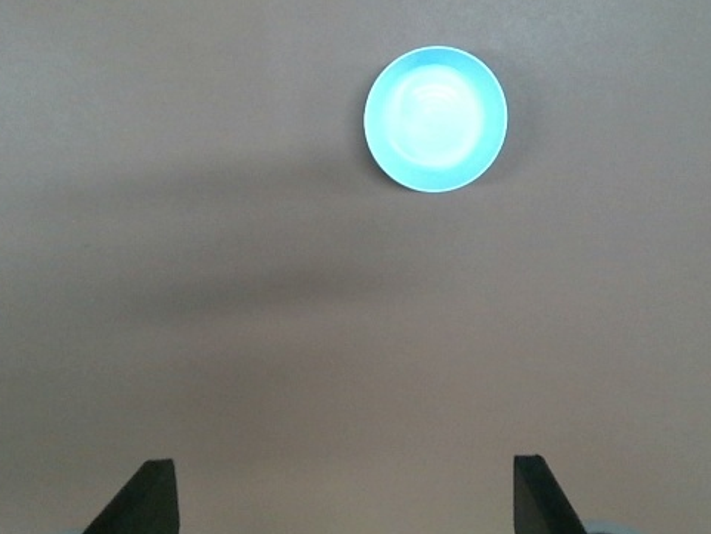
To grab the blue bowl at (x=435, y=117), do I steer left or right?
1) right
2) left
1)
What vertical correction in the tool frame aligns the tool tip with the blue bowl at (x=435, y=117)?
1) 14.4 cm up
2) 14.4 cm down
1)
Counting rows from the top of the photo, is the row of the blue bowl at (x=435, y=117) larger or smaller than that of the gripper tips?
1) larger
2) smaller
2)
